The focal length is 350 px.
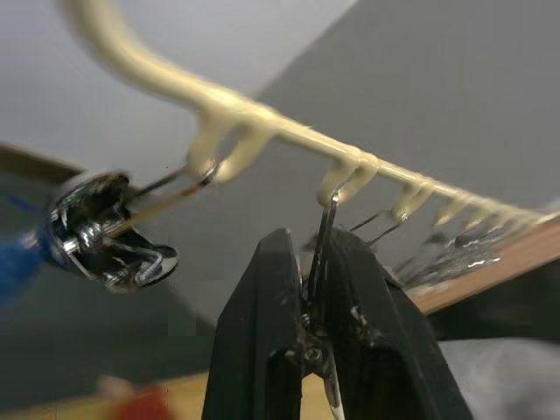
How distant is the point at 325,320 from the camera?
0.080 m

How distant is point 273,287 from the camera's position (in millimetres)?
68

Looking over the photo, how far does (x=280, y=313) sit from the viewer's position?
2.46 inches

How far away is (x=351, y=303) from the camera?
2.57 inches

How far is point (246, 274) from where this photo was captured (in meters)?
0.076

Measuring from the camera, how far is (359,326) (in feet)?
0.201

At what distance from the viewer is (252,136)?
0.271 ft

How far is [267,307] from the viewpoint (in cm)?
6.4

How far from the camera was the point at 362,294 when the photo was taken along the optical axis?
66 millimetres

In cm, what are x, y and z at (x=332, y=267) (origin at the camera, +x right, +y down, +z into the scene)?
(1.3, 1.4, 7.9)
